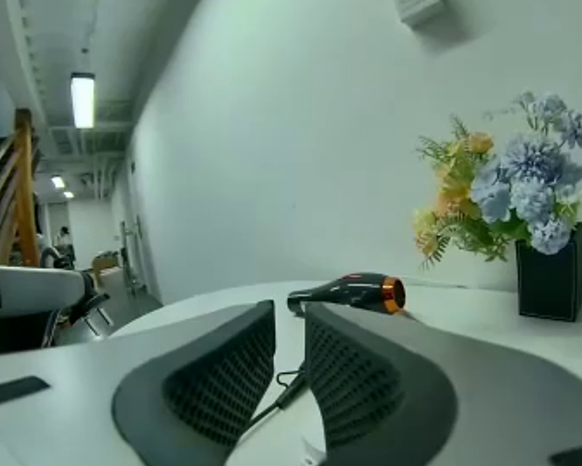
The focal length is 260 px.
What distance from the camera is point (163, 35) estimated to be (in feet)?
5.37

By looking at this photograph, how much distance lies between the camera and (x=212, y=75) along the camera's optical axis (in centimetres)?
110.4

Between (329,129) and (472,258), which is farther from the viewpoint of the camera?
(329,129)

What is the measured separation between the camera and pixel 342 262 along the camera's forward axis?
744mm

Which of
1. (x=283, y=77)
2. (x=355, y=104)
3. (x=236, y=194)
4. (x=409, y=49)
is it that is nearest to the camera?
(x=409, y=49)

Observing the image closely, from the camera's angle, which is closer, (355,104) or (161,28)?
(355,104)

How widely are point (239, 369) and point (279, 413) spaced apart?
0.28 m

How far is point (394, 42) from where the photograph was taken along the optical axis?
45.8 centimetres

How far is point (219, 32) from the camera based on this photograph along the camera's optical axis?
0.98 m

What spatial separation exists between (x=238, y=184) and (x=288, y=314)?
2.211ft

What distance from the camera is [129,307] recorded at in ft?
11.77

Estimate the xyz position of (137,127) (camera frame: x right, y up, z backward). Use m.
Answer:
(-1.897, 1.223, -2.748)

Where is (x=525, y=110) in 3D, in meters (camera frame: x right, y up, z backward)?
(0.264, 0.122, -0.212)

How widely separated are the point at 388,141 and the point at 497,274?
0.36 meters

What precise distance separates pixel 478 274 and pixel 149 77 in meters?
2.85

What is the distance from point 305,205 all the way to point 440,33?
0.58m

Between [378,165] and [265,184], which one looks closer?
[378,165]

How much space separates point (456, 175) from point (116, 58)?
3.05m

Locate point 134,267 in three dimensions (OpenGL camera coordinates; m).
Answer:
(-2.595, -0.660, -4.075)

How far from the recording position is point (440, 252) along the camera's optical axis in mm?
332

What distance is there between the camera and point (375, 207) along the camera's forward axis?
0.62 metres

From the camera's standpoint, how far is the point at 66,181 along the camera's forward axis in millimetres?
3510

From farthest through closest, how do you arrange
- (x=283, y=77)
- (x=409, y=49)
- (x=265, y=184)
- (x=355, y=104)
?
(x=265, y=184), (x=283, y=77), (x=355, y=104), (x=409, y=49)
